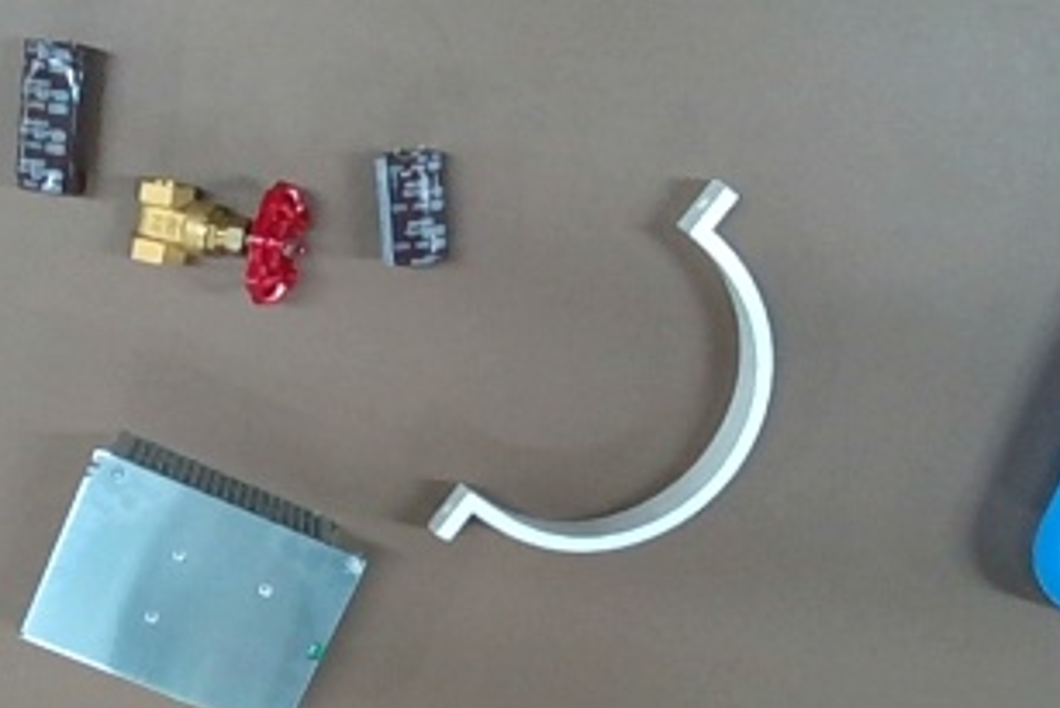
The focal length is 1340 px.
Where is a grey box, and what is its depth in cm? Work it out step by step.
Position in the image: (191, 581)
Edge pixels: (64, 530), (331, 645)
Size in the image = sqrt((331 - 64)^2 + (645 - 530)^2) = 291 px
Real size: about 13.0 cm
Distance from the camera = focal length * real size / size in the image = 1340 * 13.0 / 291 = 59.9 cm
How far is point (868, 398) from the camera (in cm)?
62.1
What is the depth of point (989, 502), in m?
0.638
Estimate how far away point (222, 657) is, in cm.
61.1
